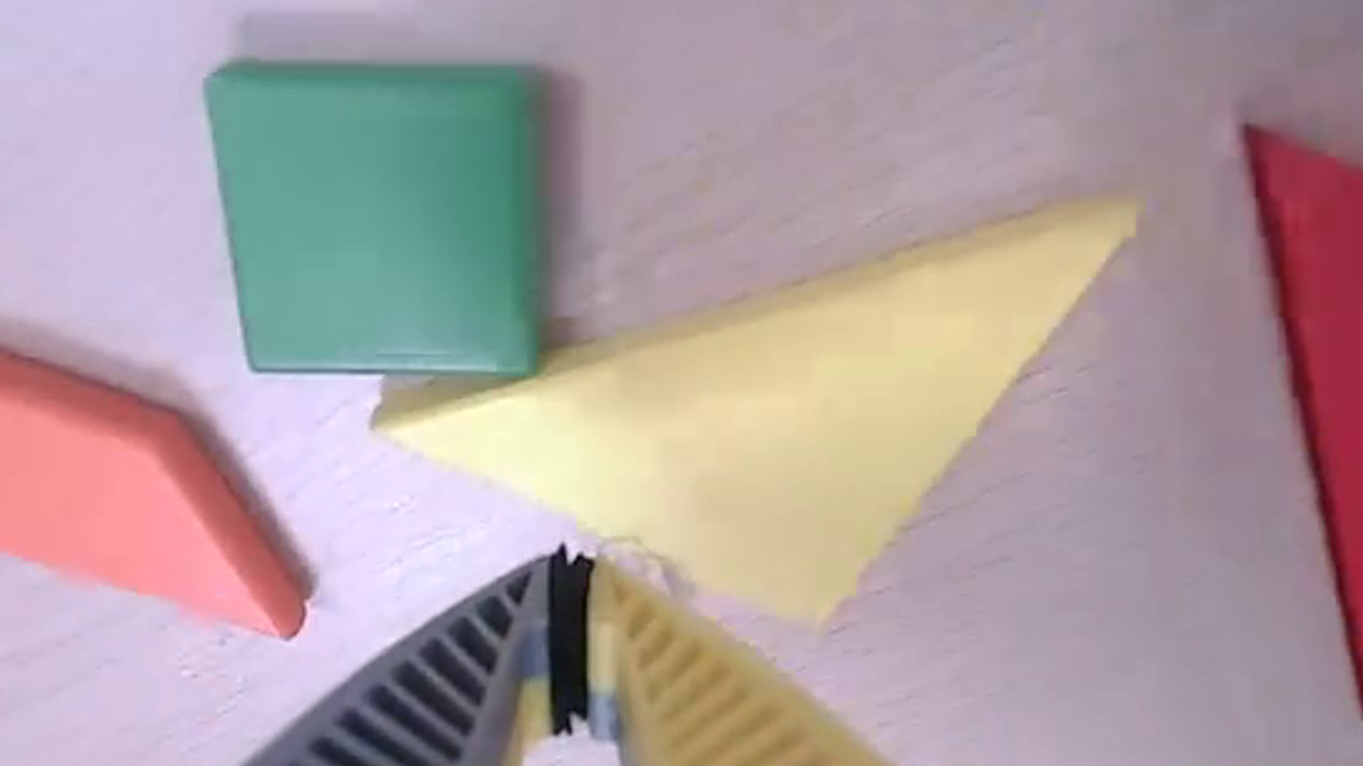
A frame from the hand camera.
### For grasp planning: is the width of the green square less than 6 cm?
yes

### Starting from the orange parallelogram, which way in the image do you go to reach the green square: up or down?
up

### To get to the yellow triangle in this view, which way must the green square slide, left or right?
right

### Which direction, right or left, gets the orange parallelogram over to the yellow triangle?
right

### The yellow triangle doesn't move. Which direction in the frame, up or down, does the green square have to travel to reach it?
down

